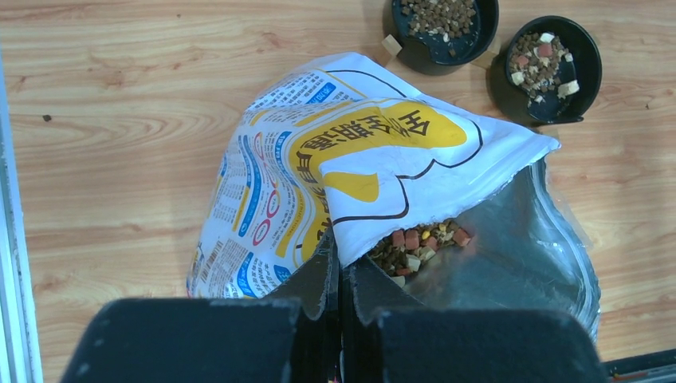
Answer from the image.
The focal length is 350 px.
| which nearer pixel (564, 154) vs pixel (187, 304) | pixel (187, 304) |
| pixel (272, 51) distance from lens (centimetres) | 40.9 |
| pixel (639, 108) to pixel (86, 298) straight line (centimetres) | 75.5 |
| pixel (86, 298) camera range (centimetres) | 38.3 |
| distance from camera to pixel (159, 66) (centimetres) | 39.1 |
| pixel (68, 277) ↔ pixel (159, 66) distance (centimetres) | 25.8 |
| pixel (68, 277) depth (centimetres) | 38.0 |
